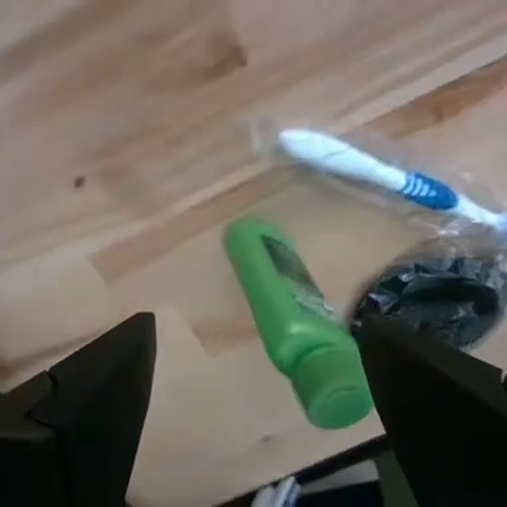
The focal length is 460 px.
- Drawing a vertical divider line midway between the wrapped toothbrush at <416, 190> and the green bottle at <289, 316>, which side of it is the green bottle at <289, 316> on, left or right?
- left
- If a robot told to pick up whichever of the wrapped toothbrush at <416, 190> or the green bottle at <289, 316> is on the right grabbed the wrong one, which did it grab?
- the green bottle
